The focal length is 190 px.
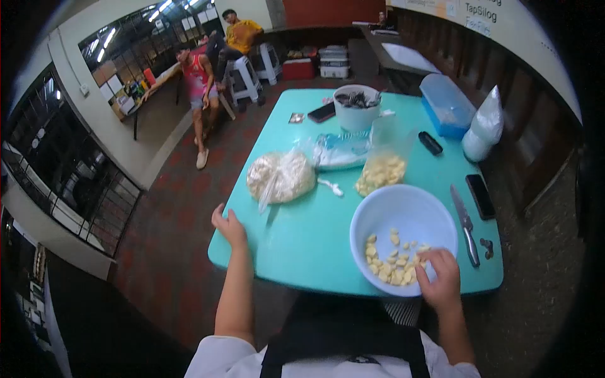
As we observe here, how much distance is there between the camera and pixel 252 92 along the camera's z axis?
92.65 inches

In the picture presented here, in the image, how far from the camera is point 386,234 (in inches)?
17.31

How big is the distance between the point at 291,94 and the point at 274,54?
2118 mm

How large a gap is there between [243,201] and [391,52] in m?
1.112

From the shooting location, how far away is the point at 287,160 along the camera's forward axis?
565 millimetres

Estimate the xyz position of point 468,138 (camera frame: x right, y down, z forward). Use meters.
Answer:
(0.603, -0.198, 0.451)

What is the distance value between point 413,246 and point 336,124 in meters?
0.524

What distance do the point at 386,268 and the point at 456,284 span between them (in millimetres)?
175

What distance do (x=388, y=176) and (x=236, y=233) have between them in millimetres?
393

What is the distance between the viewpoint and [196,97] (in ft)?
5.774

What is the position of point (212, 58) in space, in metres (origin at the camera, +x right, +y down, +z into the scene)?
(-0.994, -1.613, 1.715)

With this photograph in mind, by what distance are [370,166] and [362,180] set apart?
4.9 cm

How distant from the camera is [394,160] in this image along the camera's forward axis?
457mm

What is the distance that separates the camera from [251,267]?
0.429 m

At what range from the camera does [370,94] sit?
58.2cm

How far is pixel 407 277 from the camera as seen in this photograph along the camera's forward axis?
348 mm

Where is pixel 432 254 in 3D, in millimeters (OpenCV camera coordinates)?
(238, 104, 264)

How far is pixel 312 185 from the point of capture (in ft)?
1.794

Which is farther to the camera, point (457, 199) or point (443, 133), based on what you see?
point (443, 133)
